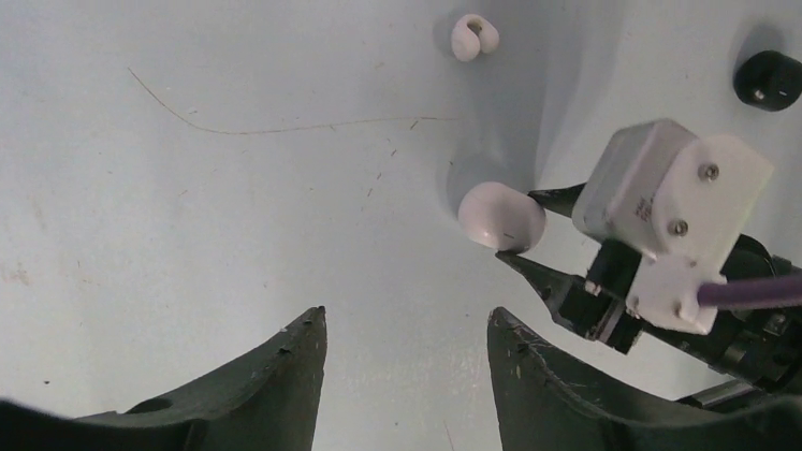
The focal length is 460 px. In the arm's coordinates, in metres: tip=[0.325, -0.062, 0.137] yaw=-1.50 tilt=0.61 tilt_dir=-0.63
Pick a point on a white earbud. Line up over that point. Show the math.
White earbud: at (475, 34)
Spot straight below the gripper: (311, 208)
Offset right in the picture ≈ 0.097 m
Offset up in the picture ≈ 0.088 m
Picture right, in the arm's axes = (cos(yaw), sin(yaw)) = (cos(-1.50), sin(-1.50)) = (0.071, -0.997)
Picture up, in the arm's axes = (-sin(yaw), cos(yaw)) = (0.997, 0.071)
Move = offset right × picture right + offset up × picture up = 0.097 × (0.071, -0.997) + 0.088 × (0.997, 0.071) = (0.095, -0.090) m
New position = tip + move = (0.325, -0.062) + (0.095, -0.090) = (0.420, -0.152) m
Length of the move = √(0.095² + (-0.090)²) = 0.131 m
Lined up to begin with (within 0.02 m)? 0.131 ≥ 0.02, so no
